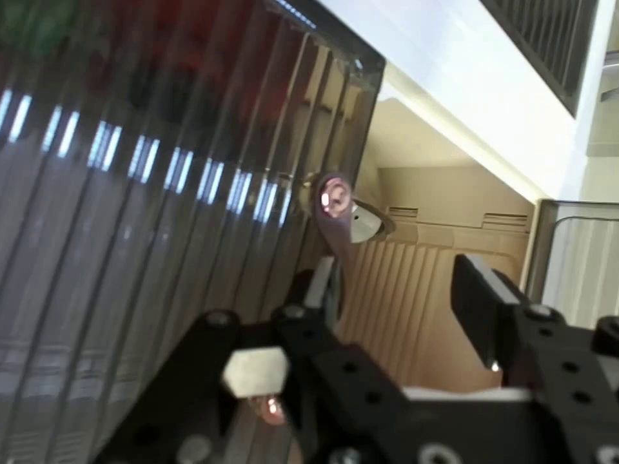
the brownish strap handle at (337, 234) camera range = 18.1 cm
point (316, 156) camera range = 18.0 cm
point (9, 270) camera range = 11.7 cm
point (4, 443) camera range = 11.9 cm
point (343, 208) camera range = 18.3 cm
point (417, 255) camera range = 43.0 cm
